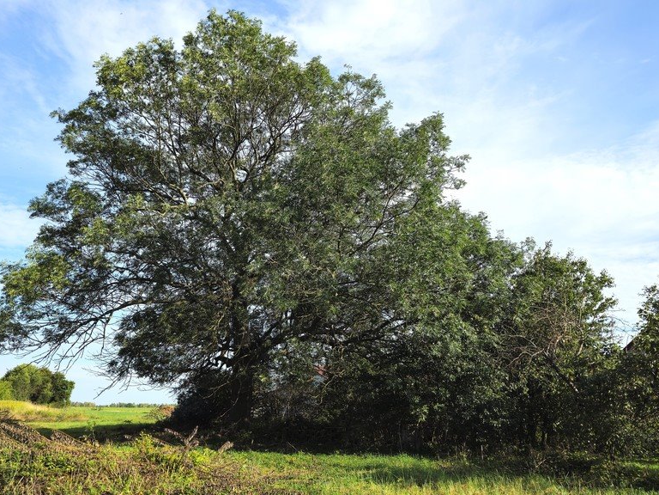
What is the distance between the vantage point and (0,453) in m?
7.12

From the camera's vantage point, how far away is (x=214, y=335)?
1473 centimetres

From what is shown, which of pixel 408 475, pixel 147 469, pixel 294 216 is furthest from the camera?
pixel 294 216

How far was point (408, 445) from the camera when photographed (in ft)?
54.6

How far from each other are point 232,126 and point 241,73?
170 cm

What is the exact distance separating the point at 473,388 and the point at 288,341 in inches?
223

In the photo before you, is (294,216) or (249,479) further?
(294,216)

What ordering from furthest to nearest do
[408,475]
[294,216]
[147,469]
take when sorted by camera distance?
[294,216] → [408,475] → [147,469]

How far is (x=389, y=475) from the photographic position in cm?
1115

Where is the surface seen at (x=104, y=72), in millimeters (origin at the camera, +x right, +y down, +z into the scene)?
(-6565, -5089, 14821)

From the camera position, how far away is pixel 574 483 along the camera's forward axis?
10.6m

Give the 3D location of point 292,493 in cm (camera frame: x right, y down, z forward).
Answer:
(-56, 368, 767)

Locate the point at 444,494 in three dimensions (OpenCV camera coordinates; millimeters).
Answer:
(1959, 4226, 8839)

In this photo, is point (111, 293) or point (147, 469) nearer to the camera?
point (147, 469)

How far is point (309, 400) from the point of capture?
60.9 feet

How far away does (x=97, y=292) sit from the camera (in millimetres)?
15352

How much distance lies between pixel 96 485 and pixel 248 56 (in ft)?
40.0

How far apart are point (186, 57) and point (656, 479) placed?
53.1ft

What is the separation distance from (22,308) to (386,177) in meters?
11.0

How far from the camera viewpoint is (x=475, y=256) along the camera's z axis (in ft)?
54.2

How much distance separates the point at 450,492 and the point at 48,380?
3540 cm

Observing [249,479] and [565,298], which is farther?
[565,298]

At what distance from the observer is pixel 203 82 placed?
15.1 m
